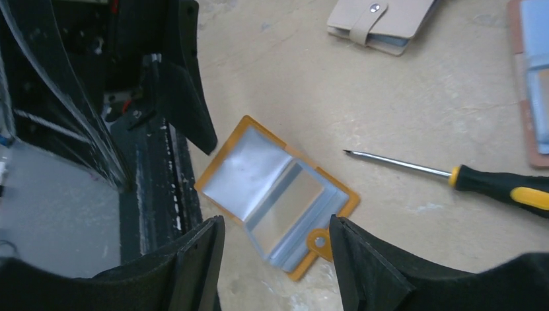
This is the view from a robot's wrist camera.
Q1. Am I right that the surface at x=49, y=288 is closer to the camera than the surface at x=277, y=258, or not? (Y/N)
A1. Y.

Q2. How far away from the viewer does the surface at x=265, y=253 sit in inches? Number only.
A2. 10.6

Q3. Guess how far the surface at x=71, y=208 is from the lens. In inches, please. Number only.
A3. 20.1

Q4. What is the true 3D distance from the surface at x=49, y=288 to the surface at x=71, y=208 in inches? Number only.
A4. 22.7

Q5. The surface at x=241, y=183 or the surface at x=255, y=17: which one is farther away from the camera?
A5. surface at x=255, y=17

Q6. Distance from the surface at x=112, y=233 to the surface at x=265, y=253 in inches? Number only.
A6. 11.2

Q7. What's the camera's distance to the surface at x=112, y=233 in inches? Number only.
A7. 16.9

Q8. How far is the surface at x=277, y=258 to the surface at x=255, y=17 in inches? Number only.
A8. 14.2

